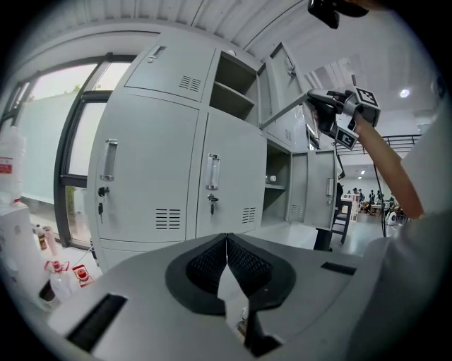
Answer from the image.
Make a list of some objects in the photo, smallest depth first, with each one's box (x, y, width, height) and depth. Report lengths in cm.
1. gray metal cabinet: [91, 94, 107, 148], 24.0 cm
2. gray metal cabinet: [196, 111, 70, 126], 36.6 cm
3. gray metal cabinet: [289, 149, 48, 80], 48.7 cm
4. clear plastic bottle: [266, 175, 10, 9], 56.0 cm

